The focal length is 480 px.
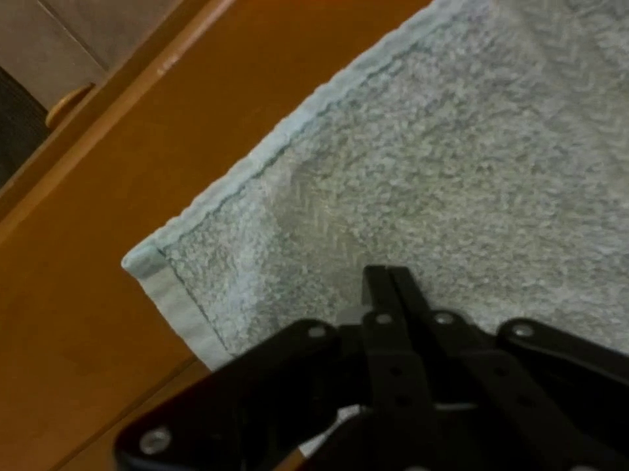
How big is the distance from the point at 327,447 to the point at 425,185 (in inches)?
3.96

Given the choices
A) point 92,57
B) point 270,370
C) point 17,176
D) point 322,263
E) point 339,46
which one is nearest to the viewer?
point 270,370

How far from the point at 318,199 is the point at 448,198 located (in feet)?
0.15

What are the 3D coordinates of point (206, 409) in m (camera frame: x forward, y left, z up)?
(0.093, 0.021, -0.034)

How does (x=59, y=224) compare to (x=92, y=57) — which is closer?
(x=59, y=224)

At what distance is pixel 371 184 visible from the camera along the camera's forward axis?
0.531ft

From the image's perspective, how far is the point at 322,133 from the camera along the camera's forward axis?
0.15 metres

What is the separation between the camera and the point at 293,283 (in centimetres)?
17.3

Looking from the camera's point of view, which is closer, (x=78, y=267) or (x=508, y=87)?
(x=508, y=87)

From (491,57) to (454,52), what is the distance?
12 mm

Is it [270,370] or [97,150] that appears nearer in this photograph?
[270,370]

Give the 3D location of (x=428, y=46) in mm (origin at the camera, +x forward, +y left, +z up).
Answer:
(147, -35, 58)

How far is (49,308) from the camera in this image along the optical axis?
0.18 m

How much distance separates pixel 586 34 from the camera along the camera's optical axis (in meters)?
0.15

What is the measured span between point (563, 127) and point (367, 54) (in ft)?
0.22

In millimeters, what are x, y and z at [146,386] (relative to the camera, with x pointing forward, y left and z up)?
(196, 69, -62)

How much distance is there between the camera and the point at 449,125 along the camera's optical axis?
15.5cm

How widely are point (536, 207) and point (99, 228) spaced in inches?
6.09

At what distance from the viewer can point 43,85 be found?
103.1 centimetres

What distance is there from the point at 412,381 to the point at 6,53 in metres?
1.21

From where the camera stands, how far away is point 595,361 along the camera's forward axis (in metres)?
0.11

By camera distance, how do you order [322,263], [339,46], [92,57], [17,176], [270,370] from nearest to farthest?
[270,370]
[339,46]
[322,263]
[17,176]
[92,57]

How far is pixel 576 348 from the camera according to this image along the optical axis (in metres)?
0.11
